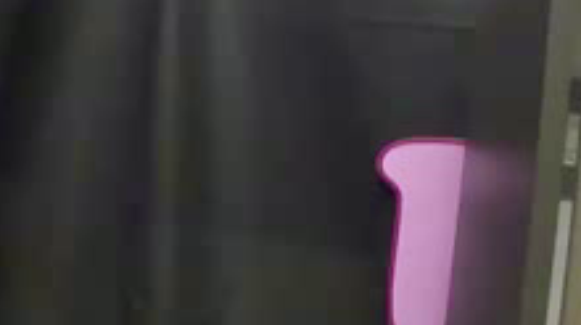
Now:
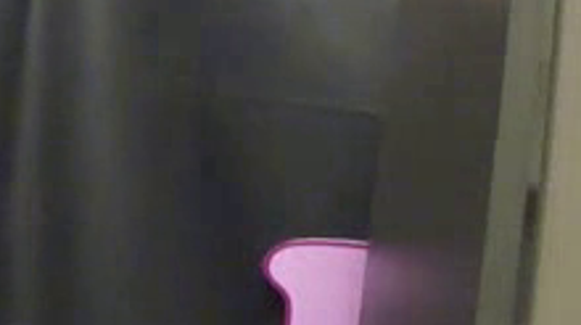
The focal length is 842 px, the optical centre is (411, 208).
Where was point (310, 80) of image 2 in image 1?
[412, 9]
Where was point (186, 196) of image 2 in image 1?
[304, 108]
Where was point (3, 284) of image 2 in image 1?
[146, 186]
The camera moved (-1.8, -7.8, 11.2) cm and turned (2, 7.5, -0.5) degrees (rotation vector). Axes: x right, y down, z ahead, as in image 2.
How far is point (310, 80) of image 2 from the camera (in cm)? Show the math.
In image 1: (412, 9)
Lens distortion: too large to triangulate
Estimated depth: about 77.5 cm
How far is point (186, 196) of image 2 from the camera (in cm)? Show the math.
In image 1: (304, 108)
Lens distortion: too large to triangulate
Estimated depth: about 74.7 cm
